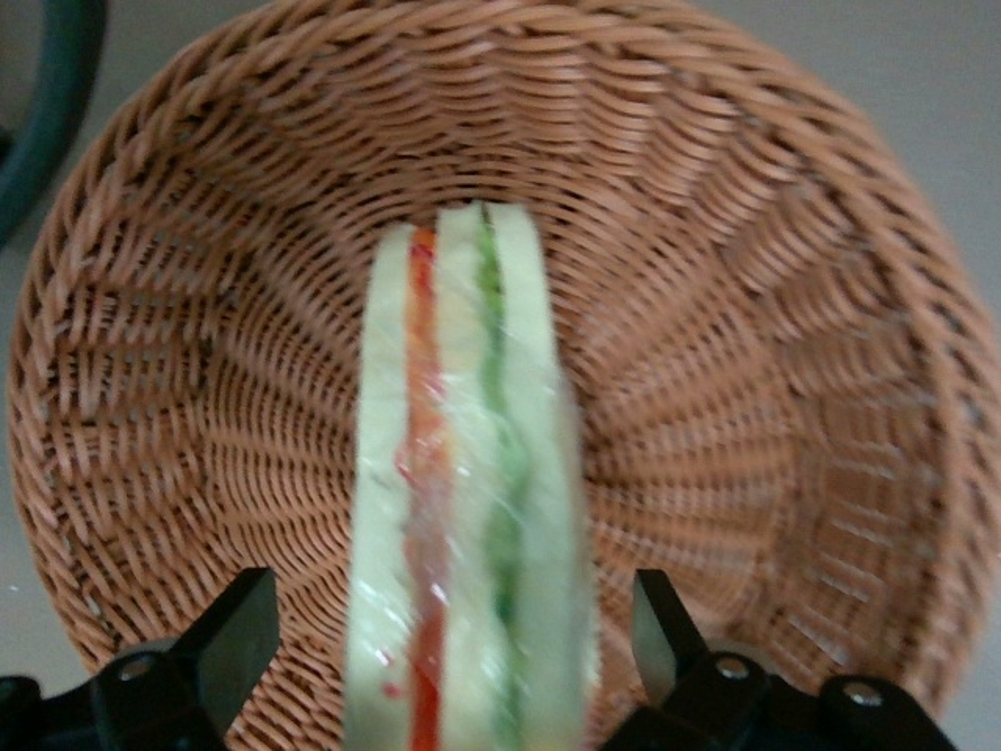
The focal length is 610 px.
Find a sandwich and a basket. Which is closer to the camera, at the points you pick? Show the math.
Sandwich: pixel (468, 487), depth ≈ 13.4 cm
Basket: pixel (751, 360), depth ≈ 19.3 cm
Compare the depths: 13.4 < 19.3
Closer: sandwich
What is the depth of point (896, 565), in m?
0.170
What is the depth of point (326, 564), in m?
0.234
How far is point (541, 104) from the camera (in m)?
0.172
